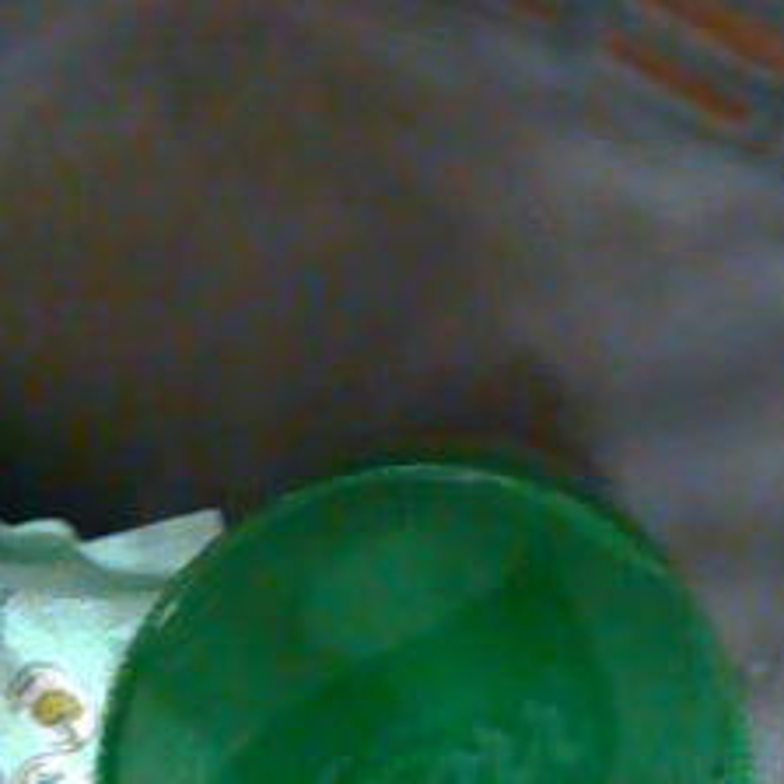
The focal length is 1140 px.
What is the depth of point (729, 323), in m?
0.200
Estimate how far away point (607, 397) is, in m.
0.198
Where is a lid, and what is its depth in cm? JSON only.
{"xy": [428, 754], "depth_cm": 11.5}
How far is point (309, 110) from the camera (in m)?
0.198
